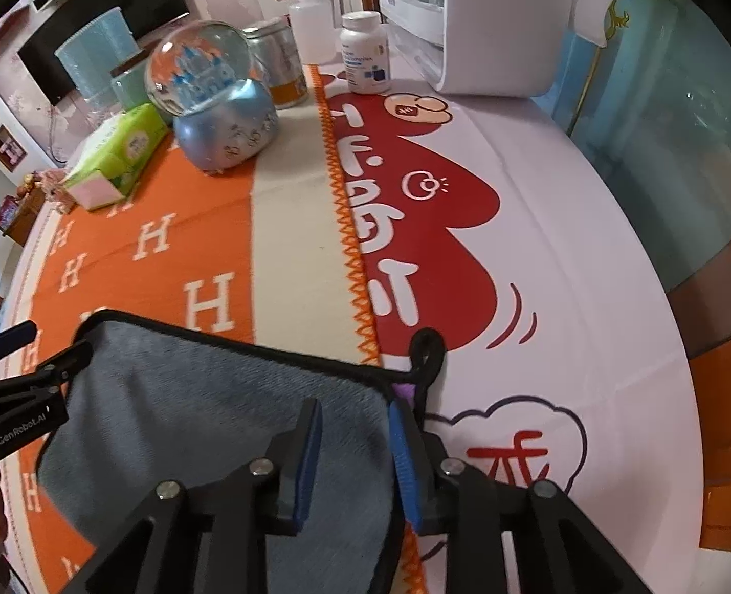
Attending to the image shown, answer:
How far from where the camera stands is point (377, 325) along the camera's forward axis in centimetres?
18.8

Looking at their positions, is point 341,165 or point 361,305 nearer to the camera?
point 361,305

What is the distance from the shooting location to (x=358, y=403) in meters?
0.154

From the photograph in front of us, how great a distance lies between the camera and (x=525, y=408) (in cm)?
15.8

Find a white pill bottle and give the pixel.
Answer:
(367,53)

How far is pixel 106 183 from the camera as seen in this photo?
0.252 meters

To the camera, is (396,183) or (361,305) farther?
(396,183)

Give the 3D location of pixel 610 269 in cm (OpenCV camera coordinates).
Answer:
(19.4, -2.7, 19.3)

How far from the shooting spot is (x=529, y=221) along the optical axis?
0.215 m

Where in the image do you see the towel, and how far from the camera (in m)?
(190, 408), 0.163 m

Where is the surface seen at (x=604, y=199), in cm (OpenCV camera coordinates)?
(22.9, -9.9, 22.4)

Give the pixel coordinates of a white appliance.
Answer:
(497,30)

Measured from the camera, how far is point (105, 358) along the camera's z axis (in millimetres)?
184

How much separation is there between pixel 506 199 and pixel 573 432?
178mm

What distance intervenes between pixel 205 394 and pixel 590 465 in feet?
0.806

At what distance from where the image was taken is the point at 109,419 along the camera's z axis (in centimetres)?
16.1

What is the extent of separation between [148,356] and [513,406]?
9.59 inches

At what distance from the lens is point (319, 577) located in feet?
0.360

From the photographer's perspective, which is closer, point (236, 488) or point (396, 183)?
point (236, 488)

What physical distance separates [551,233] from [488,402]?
0.141 m
